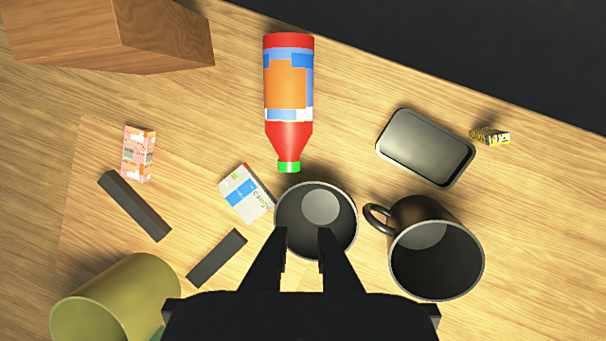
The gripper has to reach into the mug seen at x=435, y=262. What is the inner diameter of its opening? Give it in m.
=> 0.089
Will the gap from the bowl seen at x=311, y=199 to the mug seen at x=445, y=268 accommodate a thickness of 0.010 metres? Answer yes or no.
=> No
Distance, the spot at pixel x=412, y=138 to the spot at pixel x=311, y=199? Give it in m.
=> 0.157
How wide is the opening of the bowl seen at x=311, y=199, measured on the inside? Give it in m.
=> 0.102
